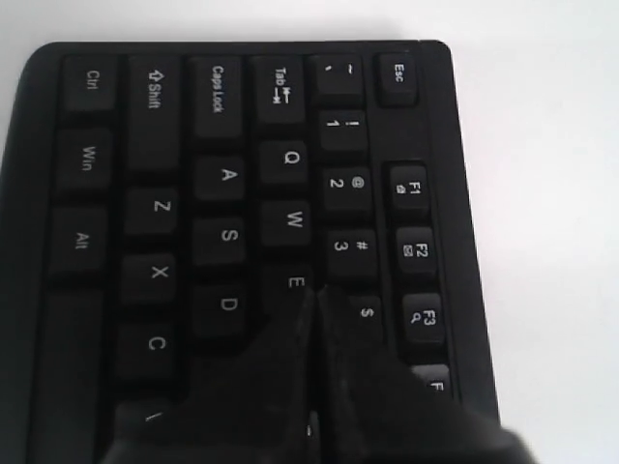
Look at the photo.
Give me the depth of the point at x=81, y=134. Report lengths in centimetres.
14.1 cm

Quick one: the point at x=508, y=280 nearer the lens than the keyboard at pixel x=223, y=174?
No

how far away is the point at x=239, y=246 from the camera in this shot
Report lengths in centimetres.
13.6 cm

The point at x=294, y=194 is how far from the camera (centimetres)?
14.2 cm

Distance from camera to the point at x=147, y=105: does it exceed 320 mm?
No

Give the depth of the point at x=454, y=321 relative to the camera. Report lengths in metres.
0.137 m

